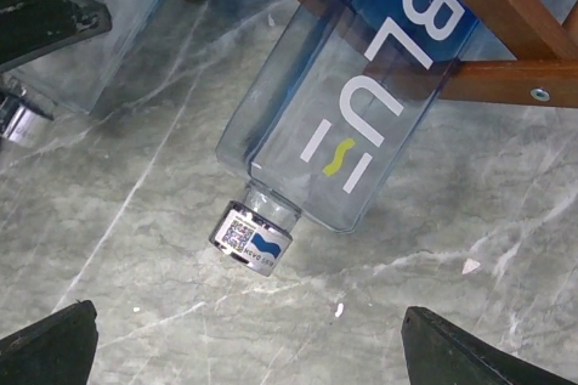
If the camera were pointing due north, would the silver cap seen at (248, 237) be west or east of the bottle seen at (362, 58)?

West.

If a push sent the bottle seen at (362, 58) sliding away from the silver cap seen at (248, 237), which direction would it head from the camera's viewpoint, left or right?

Right.

